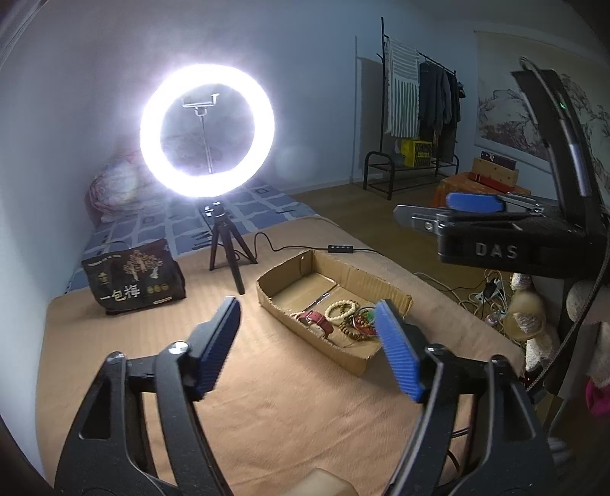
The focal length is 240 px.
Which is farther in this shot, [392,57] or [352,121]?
[352,121]

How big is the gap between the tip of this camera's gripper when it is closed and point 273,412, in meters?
0.257

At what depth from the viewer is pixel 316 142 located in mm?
1917

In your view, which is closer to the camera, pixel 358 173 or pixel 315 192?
pixel 315 192

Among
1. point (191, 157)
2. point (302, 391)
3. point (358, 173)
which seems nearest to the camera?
point (302, 391)

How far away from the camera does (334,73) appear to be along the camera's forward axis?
167.1 cm

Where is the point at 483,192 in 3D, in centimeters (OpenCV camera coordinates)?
(126.9, -34.8, 129.7)

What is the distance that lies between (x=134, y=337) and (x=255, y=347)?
0.871ft

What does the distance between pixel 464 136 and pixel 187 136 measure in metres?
3.294

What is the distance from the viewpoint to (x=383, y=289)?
16.96 inches

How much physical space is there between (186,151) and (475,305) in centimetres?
149.4

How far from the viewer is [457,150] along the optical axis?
262.7cm

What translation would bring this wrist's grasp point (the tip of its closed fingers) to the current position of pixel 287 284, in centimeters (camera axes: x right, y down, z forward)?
(-4.1, 6.1, 37.5)

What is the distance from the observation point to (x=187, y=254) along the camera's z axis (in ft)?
2.087

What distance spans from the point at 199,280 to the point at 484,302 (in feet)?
3.574

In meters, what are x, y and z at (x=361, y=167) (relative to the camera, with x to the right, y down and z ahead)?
(0.581, -0.763, 2.310)

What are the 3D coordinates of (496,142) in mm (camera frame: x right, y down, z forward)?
(2514, -1293, 2128)

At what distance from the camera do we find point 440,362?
62 mm

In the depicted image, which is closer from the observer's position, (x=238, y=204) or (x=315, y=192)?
(x=238, y=204)

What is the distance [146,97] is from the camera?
101.7 cm

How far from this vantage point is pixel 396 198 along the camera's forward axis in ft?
6.334

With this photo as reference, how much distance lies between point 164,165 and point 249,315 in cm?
33.4

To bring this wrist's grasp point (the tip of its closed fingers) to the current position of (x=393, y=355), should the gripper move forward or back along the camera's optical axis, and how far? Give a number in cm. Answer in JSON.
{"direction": "back", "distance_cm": 4.9}

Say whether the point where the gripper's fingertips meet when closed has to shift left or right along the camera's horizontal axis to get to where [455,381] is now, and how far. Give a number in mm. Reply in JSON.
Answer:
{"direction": "right", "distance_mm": 47}

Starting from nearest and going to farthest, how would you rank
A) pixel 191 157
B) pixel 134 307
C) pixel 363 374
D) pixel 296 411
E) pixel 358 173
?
1. pixel 296 411
2. pixel 363 374
3. pixel 134 307
4. pixel 191 157
5. pixel 358 173

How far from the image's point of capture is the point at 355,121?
201.7cm

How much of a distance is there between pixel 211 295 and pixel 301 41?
6.390 ft
